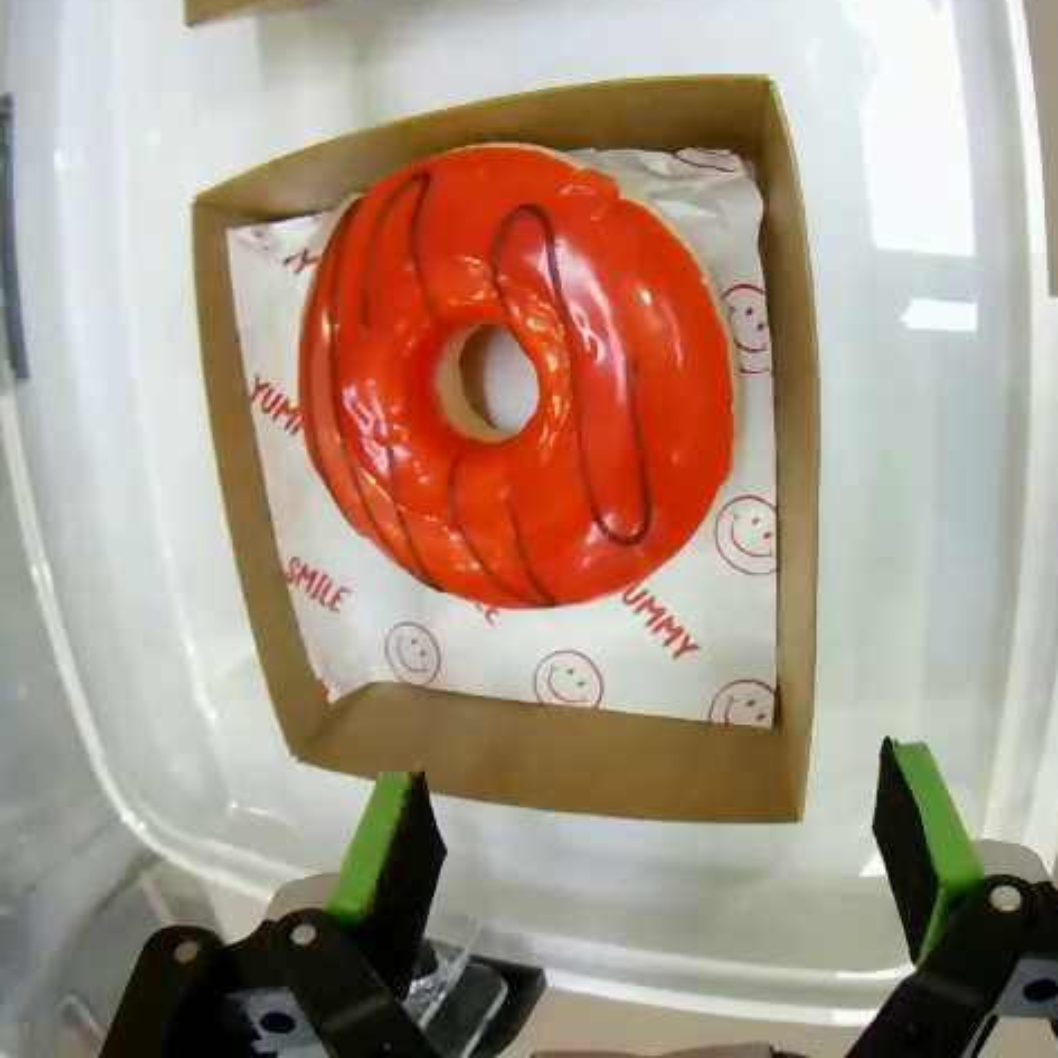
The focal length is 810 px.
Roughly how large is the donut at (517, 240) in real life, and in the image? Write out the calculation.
True size ≈ 8.8 cm
Edge pixels: (516, 146), (516, 607)
Size in pixels = 607 - 146 = 461 px
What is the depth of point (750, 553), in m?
0.174
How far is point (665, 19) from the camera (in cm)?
14.7
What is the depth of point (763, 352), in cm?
15.5
